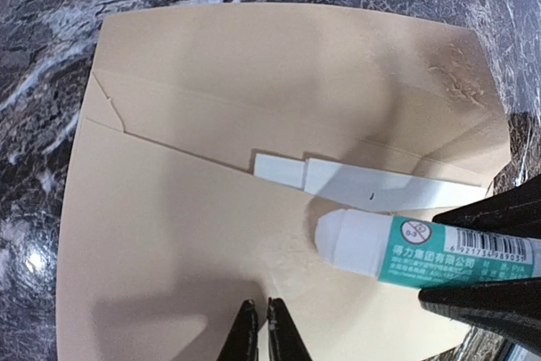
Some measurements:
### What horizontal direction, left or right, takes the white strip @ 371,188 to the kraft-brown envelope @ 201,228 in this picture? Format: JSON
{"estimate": "left"}

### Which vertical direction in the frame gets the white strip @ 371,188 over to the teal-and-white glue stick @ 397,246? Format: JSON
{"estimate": "down"}

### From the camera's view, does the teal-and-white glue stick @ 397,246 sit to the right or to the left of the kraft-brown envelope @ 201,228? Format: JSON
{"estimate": "right"}

